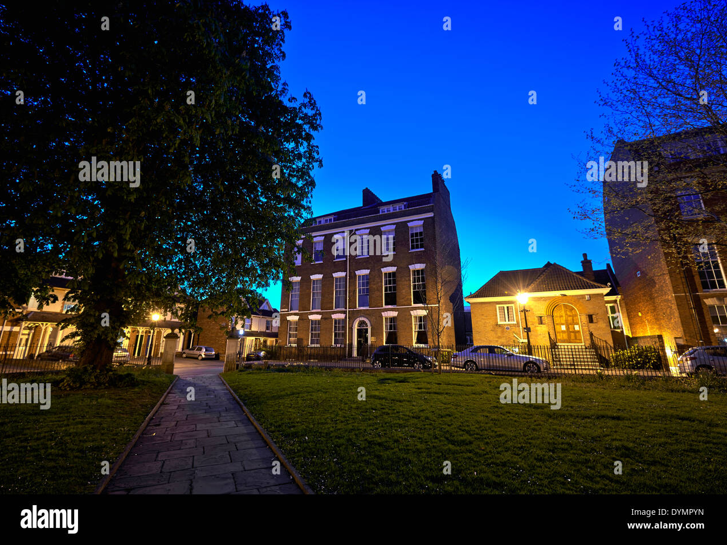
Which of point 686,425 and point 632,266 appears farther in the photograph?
point 632,266

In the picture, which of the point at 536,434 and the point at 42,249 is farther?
the point at 42,249

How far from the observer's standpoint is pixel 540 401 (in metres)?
8.59

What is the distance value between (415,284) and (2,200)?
24.9 m

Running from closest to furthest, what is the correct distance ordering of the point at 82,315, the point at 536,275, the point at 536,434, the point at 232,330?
the point at 536,434
the point at 82,315
the point at 232,330
the point at 536,275

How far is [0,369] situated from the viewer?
49.0 feet

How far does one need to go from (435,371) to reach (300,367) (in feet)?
28.2

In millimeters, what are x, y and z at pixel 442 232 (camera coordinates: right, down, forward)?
(7786, -3969, 29344)

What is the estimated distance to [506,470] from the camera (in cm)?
431

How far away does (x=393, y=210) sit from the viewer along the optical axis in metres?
30.9

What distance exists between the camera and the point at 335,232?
32362 mm

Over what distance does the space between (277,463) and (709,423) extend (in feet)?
29.5

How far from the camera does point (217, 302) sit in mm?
9949

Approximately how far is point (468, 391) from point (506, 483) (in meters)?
6.67

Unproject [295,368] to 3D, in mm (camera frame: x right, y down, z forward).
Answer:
(-4343, 6133, 19030)

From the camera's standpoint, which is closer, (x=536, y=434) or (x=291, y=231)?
(x=536, y=434)

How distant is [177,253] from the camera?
9655mm

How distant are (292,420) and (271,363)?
16.4 m

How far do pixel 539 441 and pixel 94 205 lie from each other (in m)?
11.0

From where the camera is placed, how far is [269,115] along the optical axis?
10.3 metres

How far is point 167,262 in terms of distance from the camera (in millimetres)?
9031

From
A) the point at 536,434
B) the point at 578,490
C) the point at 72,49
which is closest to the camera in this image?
the point at 578,490

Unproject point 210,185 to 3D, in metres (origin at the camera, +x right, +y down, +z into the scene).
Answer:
(-4.91, -2.80, 9.57)
